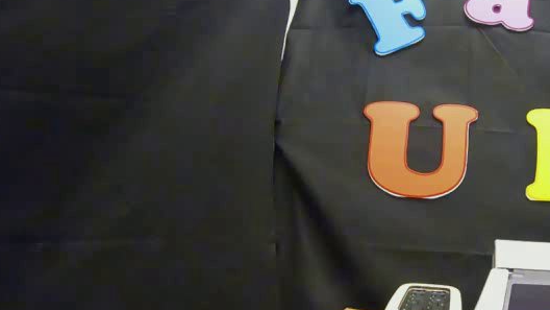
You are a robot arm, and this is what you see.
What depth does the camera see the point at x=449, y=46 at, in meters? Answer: 0.841 m.
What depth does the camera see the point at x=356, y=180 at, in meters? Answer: 0.866 m.
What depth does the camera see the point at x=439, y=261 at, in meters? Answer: 0.725 m.
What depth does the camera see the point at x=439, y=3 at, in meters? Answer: 0.880 m.
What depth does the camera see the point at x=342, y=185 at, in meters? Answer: 0.875 m.
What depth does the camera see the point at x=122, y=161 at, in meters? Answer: 0.699 m.
